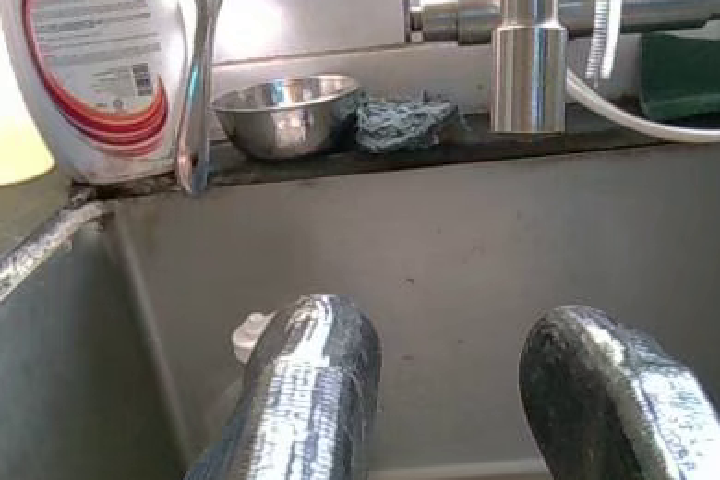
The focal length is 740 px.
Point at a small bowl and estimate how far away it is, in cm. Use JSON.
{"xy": [281, 119], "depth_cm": 40.5}
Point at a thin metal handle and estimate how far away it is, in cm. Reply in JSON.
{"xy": [191, 141], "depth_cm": 41.1}
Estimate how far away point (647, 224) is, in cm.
43.1
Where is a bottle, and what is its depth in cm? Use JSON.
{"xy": [89, 12], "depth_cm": 37.8}
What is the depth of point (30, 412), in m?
0.32
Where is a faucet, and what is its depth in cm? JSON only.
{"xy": [540, 6], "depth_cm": 22.4}
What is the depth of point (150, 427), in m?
0.45
